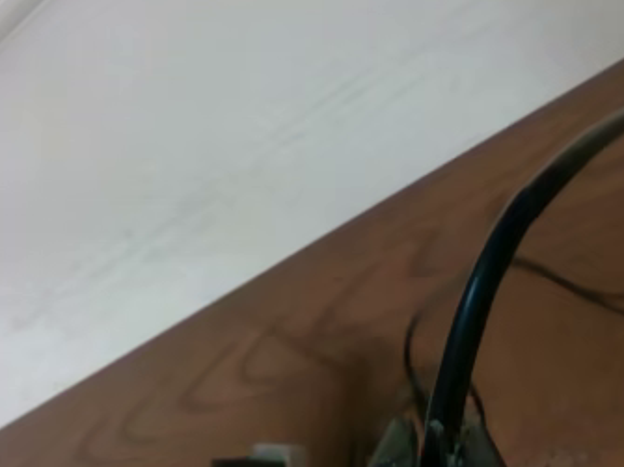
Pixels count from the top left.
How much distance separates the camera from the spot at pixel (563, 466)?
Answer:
17.1 in
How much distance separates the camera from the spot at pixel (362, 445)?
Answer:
22.0 in
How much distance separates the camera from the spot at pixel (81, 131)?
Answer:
20.3 in
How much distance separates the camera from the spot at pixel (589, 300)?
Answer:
18.3 in
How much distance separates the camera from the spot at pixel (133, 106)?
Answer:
19.8 in
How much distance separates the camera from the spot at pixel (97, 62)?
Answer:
18.3 in
